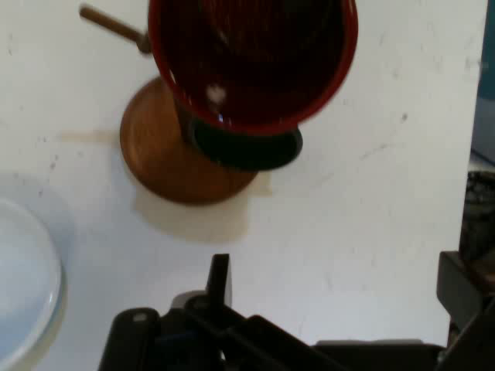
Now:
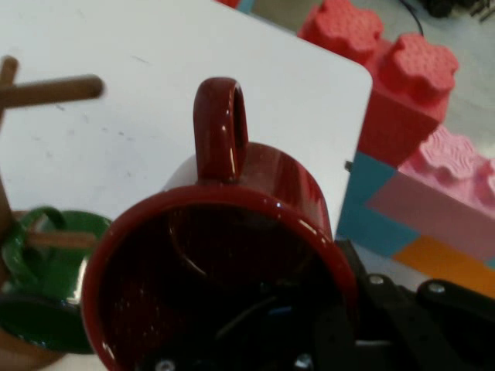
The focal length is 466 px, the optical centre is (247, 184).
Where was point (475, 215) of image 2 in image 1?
out of view
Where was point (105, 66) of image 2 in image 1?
out of view
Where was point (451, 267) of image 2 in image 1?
out of view
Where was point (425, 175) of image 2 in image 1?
out of view
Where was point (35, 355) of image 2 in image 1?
[223, 181]
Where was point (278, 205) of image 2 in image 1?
moved
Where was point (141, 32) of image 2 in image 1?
out of view
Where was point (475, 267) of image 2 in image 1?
out of view
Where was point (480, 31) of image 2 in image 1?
out of view
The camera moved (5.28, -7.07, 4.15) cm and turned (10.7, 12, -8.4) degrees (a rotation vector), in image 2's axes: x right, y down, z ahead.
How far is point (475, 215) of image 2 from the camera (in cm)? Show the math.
Match in image 1: out of view, so can't triangulate
Estimated depth ≈ 95.8 cm
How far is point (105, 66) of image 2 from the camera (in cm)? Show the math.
Match in image 1: out of view, so can't triangulate
Estimated depth ≈ 56.8 cm
